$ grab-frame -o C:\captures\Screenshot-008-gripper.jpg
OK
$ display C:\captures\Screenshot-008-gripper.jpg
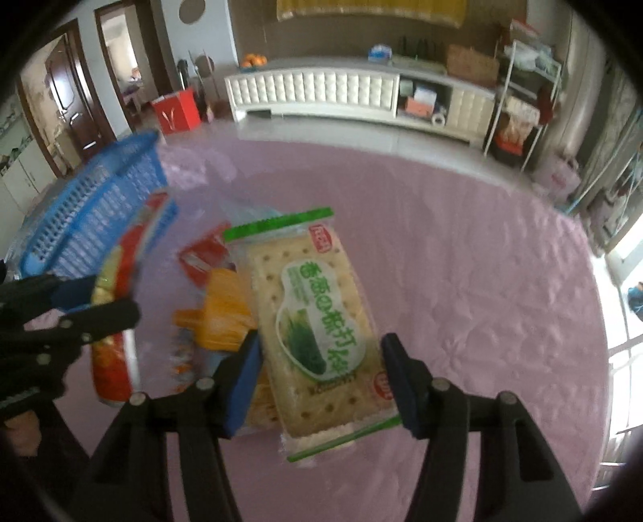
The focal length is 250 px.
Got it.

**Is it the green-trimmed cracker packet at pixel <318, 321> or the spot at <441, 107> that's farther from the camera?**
spot at <441, 107>

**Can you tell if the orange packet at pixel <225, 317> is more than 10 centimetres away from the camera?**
yes

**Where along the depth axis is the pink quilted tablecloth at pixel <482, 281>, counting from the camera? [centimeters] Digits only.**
22.1

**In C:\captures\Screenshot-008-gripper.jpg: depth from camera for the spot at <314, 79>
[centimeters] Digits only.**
110.2

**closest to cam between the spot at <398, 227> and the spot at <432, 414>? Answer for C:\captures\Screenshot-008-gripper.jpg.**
spot at <432, 414>

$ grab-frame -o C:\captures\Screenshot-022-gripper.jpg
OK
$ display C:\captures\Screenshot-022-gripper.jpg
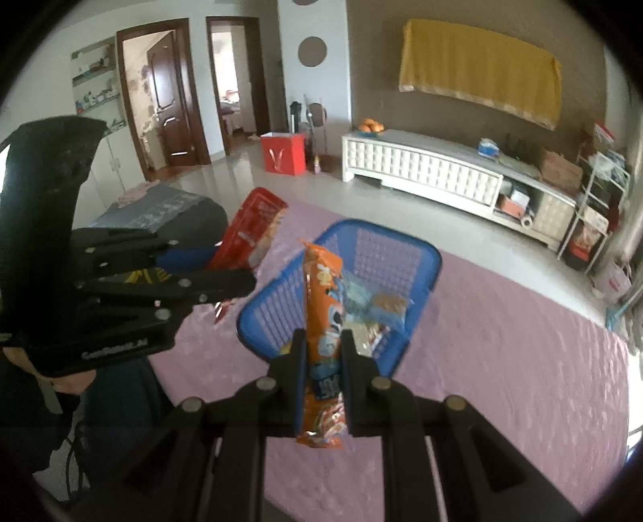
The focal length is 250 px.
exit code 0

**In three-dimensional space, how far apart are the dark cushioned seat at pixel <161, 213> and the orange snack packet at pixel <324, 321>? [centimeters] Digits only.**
89.9

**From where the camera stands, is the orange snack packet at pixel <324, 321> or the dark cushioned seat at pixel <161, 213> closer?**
orange snack packet

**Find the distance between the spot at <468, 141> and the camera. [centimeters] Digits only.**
131.6

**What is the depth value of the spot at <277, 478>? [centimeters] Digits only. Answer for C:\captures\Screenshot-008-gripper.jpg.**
13.9

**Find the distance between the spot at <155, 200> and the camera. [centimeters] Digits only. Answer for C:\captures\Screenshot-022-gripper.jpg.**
83.6

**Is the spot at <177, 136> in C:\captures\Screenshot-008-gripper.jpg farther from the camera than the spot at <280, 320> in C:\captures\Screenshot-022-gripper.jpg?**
yes

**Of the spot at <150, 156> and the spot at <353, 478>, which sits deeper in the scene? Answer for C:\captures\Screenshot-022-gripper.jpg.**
spot at <150, 156>

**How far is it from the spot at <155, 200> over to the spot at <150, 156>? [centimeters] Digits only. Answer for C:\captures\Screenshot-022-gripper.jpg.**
286.6

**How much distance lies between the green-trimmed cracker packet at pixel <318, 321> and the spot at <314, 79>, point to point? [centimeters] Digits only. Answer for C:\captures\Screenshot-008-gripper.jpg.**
151.2

